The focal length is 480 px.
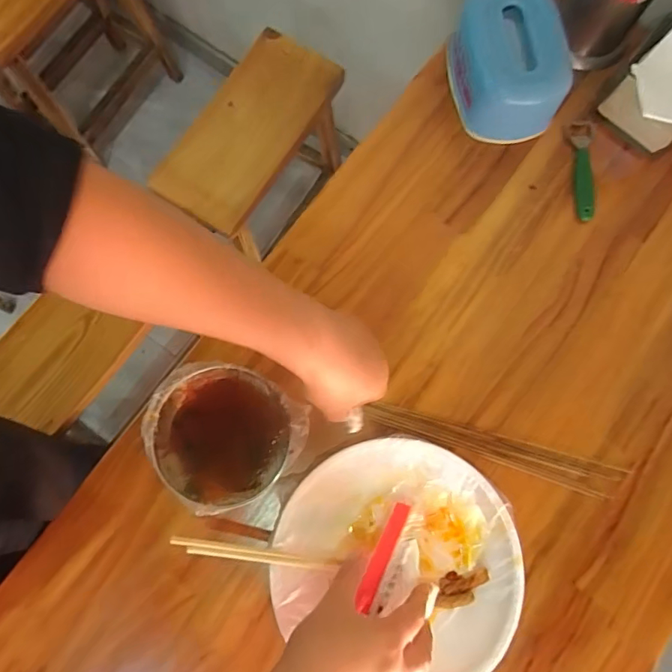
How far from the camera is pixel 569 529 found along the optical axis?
0.52 m

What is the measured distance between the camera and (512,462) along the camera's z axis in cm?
53.3

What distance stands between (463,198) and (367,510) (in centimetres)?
39.3

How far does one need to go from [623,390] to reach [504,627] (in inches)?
11.58

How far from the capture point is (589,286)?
22.69 inches

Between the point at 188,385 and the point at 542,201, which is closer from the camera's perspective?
the point at 188,385

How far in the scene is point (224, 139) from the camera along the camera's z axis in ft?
3.14

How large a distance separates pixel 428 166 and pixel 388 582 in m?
0.48

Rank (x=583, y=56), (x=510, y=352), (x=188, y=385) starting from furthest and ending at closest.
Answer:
(x=583, y=56), (x=510, y=352), (x=188, y=385)

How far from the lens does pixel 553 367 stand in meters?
0.56

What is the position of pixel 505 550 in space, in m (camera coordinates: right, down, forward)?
(0.172, 0.217, 0.484)

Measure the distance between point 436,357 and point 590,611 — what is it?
313mm

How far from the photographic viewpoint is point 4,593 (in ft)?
1.64

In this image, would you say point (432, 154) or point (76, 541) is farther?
point (432, 154)

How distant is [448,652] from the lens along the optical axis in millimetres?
471

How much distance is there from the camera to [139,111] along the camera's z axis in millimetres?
1488

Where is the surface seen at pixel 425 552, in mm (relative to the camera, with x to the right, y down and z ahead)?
(95, 229, 504)

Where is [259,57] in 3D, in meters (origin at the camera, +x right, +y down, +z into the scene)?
(-0.154, -0.564, 0.965)

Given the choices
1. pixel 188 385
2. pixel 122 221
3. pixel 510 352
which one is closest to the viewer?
pixel 122 221

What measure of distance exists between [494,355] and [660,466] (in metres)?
0.22

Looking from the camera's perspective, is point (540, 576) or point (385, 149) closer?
point (540, 576)

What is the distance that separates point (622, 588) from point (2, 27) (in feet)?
4.84

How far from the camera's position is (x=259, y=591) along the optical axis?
50.9 cm
